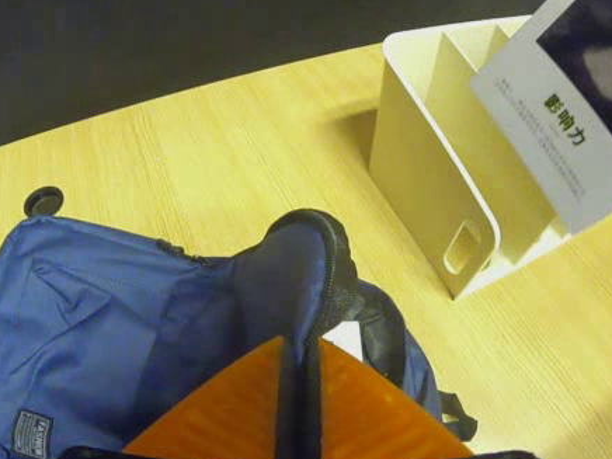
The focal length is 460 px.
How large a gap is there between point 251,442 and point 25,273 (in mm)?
330

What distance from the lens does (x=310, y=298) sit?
0.16 meters

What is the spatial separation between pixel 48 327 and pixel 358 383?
29.9cm

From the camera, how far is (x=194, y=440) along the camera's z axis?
3.61 inches

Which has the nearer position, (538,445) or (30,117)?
(538,445)

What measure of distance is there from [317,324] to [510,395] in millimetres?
367

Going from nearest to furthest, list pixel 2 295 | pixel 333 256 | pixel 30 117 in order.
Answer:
pixel 333 256 < pixel 2 295 < pixel 30 117

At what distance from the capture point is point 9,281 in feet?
1.07

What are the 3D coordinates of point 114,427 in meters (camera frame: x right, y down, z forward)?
(-0.139, 0.176, 0.289)

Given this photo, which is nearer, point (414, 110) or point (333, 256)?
point (333, 256)

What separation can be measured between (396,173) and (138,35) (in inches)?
14.93

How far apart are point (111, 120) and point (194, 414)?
23.83 inches

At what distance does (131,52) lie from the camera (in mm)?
515

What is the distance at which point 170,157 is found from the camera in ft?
1.87

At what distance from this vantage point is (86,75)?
51.3 centimetres

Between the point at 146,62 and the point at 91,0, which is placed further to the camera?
the point at 146,62

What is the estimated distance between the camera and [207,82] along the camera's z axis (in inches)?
24.99

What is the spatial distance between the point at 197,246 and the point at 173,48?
30.5cm

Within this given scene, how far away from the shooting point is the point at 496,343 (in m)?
0.44

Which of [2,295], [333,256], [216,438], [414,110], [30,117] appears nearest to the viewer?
[216,438]

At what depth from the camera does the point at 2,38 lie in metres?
0.39

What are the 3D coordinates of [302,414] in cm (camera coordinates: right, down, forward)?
(0.0, 5.5, 10.9)

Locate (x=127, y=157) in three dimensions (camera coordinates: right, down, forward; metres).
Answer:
(-0.242, -0.104, 0.564)
